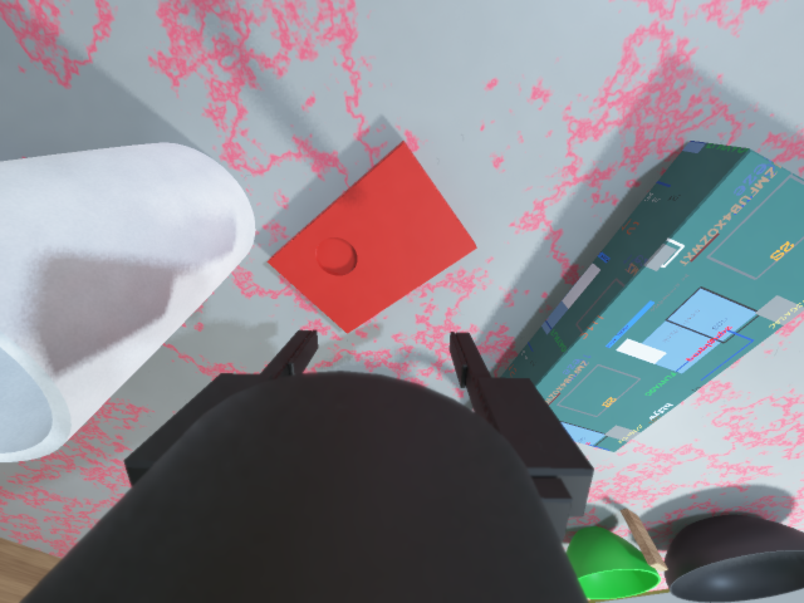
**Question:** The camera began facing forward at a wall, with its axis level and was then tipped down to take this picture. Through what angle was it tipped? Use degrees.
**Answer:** Around 57 deg

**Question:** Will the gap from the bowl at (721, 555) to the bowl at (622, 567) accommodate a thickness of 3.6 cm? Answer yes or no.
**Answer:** No

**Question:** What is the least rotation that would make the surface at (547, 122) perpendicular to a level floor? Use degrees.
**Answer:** Around 90 deg

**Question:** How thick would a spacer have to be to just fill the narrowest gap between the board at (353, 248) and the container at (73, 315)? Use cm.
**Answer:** Around 1.3 cm

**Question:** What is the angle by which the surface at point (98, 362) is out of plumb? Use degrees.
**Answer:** Around 0 deg

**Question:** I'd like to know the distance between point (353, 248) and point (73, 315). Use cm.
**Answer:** Around 12.4 cm

